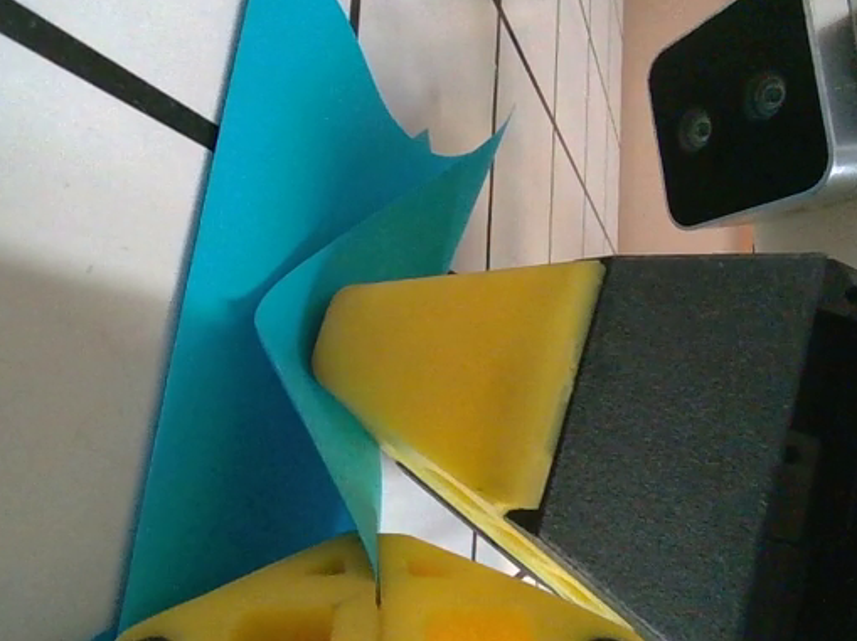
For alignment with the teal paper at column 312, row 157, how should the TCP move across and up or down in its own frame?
left: 1.0 centimeters, up: 4.8 centimeters
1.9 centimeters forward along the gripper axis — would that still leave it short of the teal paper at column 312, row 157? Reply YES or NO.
YES
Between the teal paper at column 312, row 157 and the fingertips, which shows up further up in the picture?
the teal paper at column 312, row 157
